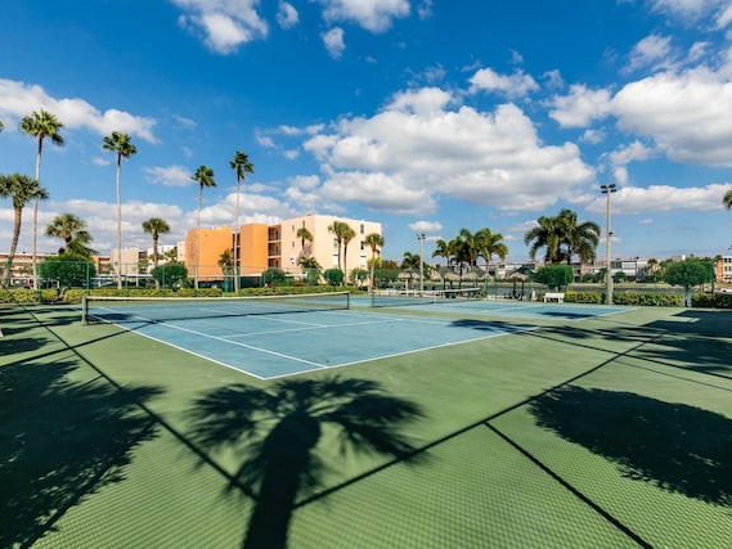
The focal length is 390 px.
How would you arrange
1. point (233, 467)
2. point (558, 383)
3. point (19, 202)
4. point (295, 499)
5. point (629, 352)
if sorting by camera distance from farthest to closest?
point (19, 202) > point (629, 352) > point (558, 383) > point (233, 467) > point (295, 499)

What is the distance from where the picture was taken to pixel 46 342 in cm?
1297

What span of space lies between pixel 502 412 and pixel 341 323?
12.9 m

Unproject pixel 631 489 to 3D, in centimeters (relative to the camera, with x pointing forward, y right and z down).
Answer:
(394, 275, 223)

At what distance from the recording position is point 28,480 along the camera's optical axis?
425 centimetres

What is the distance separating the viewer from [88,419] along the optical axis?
20.0 feet

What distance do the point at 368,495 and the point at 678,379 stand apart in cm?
802

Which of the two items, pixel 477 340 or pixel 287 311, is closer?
pixel 477 340

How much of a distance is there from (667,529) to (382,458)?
2791 mm

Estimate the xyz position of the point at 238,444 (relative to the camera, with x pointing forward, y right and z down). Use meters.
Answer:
(5.12, -1.65, 2.22)

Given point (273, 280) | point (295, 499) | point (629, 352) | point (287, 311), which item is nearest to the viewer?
point (295, 499)

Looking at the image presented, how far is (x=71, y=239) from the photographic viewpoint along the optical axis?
58.2 m

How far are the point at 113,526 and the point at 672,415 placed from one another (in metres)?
7.53

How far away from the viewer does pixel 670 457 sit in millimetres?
4623

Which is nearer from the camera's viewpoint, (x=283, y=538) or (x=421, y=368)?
(x=283, y=538)

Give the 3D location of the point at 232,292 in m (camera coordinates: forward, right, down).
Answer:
(42.36, -14.37, 1.96)

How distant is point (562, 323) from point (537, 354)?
8.66m

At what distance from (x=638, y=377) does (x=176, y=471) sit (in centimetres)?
917

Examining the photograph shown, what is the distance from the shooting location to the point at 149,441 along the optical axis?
5.25 m

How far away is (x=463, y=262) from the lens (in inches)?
2200

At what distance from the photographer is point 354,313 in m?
24.1

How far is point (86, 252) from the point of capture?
5983 centimetres
